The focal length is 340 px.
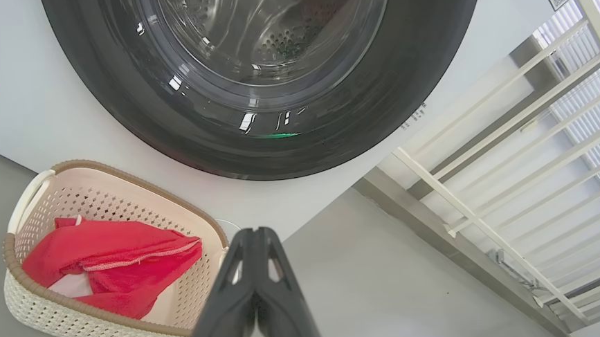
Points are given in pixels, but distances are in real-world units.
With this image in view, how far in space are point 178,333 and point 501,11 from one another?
0.58 m

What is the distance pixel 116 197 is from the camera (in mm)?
534

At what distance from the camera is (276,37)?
491 millimetres

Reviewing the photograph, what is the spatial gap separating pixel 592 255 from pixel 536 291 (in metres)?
0.41

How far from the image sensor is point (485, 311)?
1.79 meters

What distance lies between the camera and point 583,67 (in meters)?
1.52

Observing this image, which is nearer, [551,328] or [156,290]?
[156,290]

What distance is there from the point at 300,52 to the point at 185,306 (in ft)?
1.48

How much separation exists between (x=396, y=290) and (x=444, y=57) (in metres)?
1.02

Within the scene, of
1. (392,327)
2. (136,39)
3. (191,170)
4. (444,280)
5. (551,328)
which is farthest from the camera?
(551,328)

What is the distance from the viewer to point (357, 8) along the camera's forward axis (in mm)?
454

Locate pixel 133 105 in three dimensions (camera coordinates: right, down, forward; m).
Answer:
(-0.226, -0.086, 0.451)

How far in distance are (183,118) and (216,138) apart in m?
0.05

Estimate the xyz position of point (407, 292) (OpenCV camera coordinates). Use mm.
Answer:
(411, 477, 1295)

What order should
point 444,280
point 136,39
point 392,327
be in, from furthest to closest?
point 444,280
point 392,327
point 136,39

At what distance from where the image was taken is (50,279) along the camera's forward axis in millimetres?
399

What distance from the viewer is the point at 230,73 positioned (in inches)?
20.02

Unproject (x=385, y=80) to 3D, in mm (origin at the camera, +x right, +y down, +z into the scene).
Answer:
(111, -112, 465)

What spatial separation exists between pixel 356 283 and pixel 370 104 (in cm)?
76.7

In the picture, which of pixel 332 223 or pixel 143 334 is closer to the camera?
pixel 143 334

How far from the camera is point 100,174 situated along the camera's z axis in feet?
1.66

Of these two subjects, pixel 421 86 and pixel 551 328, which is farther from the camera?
pixel 551 328

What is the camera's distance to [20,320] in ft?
1.24
